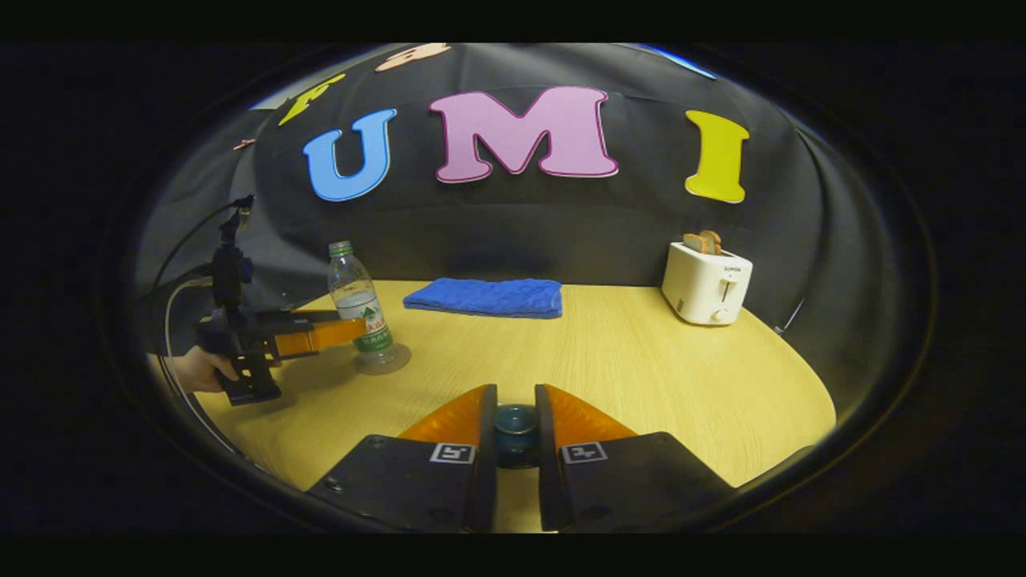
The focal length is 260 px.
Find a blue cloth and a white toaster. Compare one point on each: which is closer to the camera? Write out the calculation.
Blue cloth: at (525, 299), depth ≈ 54.2 cm
White toaster: at (707, 277), depth ≈ 37.3 cm
Depths: 37.3 < 54.2
Closer: white toaster
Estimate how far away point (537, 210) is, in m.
0.534
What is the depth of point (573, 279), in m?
0.648
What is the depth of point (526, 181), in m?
0.488
